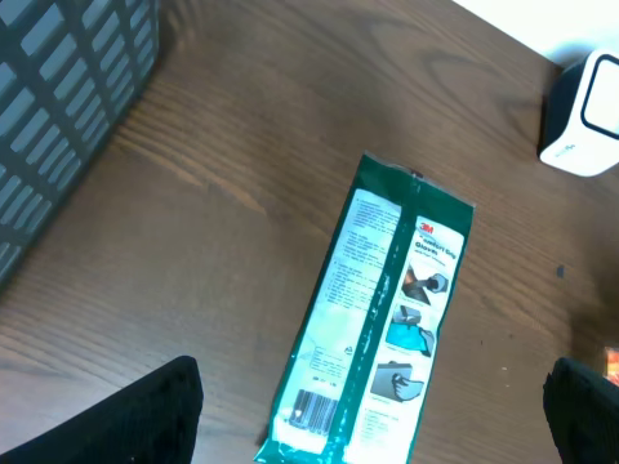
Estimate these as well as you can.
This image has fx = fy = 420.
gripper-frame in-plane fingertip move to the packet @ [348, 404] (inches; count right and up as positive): [-0.7, -9.0]
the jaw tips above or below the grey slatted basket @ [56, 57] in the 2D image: below
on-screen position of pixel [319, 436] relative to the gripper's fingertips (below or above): below
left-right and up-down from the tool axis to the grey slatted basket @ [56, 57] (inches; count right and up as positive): [-6.2, 2.3]
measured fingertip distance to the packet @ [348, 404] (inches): 11.8
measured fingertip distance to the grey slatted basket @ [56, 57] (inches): 9.0
